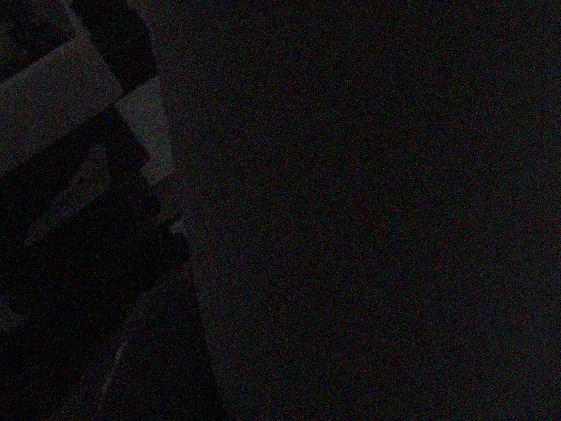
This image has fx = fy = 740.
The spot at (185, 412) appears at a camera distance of 6.2 cm.
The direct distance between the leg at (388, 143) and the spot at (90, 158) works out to 10.5 cm.
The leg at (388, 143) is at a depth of 5.0 cm.
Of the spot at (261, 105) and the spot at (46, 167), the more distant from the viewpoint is the spot at (46, 167).
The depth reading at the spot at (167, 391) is 6.3 cm.
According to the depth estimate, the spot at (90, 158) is 14.6 cm from the camera.
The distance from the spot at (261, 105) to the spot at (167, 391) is 2.6 cm.
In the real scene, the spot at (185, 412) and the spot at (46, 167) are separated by 9.1 cm, point to point.
